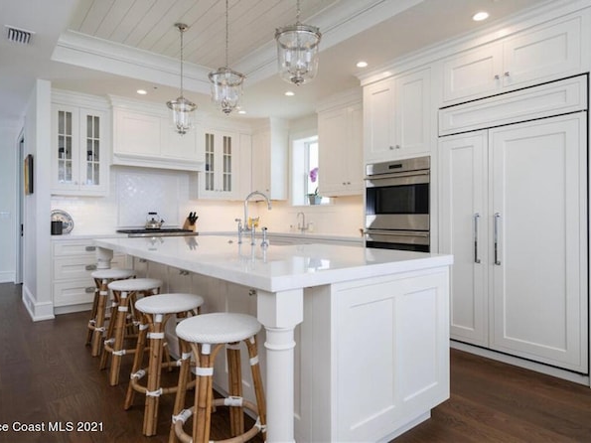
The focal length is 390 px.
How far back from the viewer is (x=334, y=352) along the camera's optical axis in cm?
156

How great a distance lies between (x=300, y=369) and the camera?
168 cm

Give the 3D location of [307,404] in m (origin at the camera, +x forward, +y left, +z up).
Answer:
(1.64, -0.05, -0.78)

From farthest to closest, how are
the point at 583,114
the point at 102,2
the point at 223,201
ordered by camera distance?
the point at 223,201 → the point at 102,2 → the point at 583,114

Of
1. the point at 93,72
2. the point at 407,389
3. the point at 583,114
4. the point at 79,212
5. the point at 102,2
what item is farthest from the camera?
the point at 79,212

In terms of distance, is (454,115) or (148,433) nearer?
(148,433)

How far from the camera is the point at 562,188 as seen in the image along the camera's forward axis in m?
2.61

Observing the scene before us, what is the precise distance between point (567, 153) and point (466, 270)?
110 centimetres

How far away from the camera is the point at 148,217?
18.0 ft

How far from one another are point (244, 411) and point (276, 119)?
4.55 m

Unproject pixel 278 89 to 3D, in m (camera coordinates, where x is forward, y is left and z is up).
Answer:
(4.51, 0.20, 1.54)

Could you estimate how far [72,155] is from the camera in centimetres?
465

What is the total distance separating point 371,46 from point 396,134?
2.69 ft

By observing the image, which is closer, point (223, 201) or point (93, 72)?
point (93, 72)

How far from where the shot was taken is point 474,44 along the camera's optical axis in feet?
10.1

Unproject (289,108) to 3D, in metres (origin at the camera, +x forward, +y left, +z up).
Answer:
(5.32, 0.08, 1.55)

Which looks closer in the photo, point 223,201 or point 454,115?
point 454,115

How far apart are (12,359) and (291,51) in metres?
3.04

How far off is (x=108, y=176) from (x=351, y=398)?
4412mm

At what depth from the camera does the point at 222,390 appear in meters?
2.31

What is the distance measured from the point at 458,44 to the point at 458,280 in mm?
1925

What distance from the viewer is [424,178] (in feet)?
11.2

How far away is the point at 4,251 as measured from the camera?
650cm
